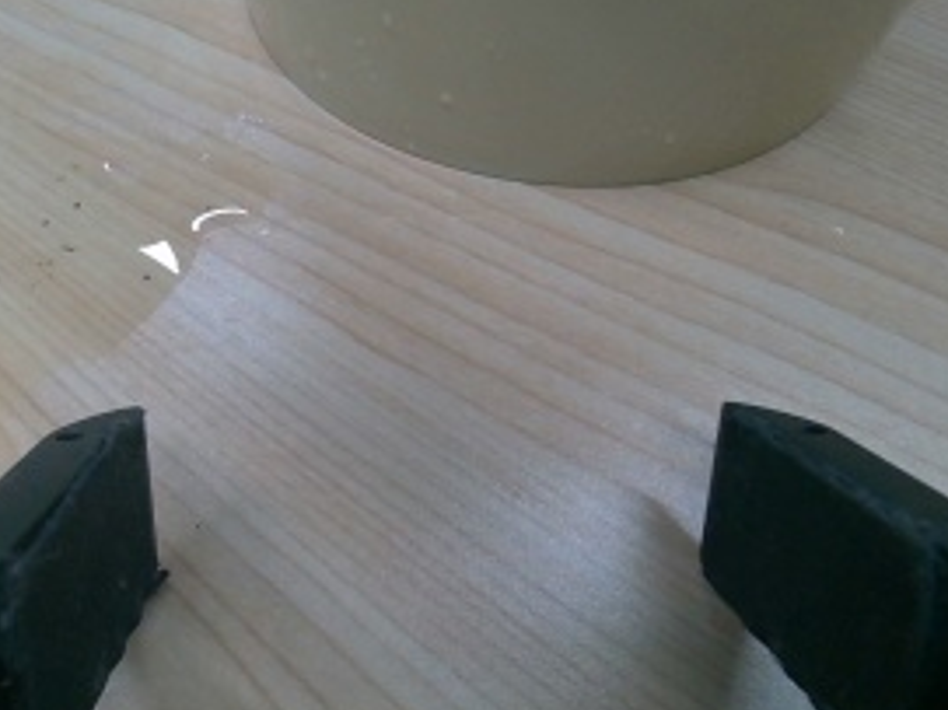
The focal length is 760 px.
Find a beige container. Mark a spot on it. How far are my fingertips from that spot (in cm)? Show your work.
Where the fingertips would meet: at (426, 439), depth ≈ 11.2 cm
Beige container: at (578, 68), depth ≈ 11.6 cm
Ahead = object depth - fingertip depth = 11.6 - 11.2 = 0.4 cm
Right of the fingertips ≈ 2.4 cm
Down from the fingertips ≈ -5.6 cm
Total distance = √(ahead² + right² + down²) = √(0.4² + 2.4² + (-5.6)²) = 6.1 cm
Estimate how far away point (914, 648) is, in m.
0.060
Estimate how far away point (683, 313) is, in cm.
12.4
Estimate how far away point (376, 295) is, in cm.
12.6
